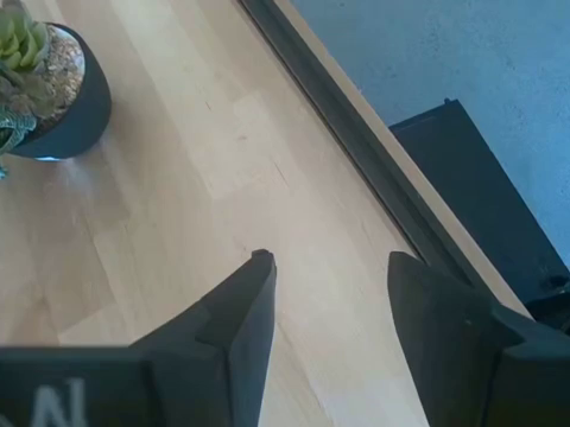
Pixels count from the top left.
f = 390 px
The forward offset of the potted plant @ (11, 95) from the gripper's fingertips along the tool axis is 144 millimetres.
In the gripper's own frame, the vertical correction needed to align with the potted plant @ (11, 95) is 40 millimetres up.
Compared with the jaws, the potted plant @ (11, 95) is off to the left.
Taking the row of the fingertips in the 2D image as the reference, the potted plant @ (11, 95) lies above it.
